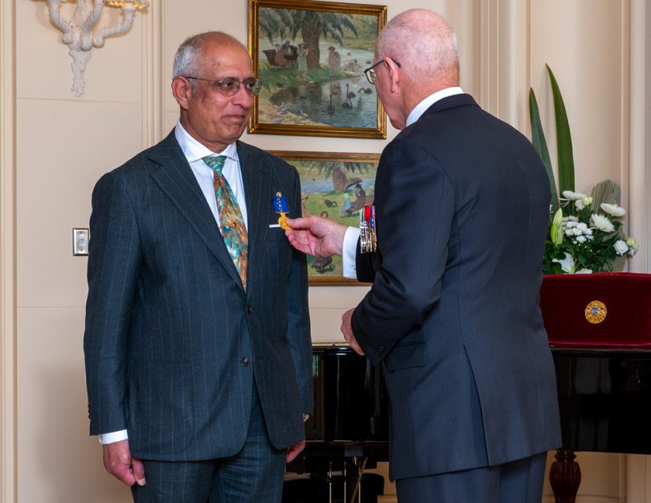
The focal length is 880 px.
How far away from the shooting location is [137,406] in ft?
8.25

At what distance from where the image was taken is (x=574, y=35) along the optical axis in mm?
5195

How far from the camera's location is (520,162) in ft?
7.36

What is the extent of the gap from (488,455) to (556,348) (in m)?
1.80

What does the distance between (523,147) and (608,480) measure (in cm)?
347

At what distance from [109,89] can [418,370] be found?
3.06 metres

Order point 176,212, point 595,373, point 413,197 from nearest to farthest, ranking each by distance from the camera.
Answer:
point 413,197 → point 176,212 → point 595,373

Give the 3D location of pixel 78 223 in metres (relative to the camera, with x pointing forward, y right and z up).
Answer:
(4.60, -1.30, 0.15)

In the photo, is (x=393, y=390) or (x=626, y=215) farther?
(x=626, y=215)

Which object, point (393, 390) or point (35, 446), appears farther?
point (35, 446)

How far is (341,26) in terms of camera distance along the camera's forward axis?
5.10 meters

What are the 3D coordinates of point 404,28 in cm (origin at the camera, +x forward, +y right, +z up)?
(236, 21, 60)

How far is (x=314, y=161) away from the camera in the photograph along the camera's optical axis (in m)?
5.04

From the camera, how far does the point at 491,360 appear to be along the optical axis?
7.04 feet

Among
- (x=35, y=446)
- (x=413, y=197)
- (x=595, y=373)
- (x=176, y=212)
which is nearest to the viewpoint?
(x=413, y=197)

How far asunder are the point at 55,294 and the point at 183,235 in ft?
7.50

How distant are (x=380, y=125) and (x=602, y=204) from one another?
4.38ft

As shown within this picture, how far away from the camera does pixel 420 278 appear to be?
2.07 m

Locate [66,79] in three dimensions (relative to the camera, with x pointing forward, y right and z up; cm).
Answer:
(460, -136, 90)

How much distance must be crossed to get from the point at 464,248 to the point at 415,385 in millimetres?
365

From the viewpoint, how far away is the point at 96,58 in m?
4.64

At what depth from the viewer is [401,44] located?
2352 mm

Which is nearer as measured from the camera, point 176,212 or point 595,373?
point 176,212
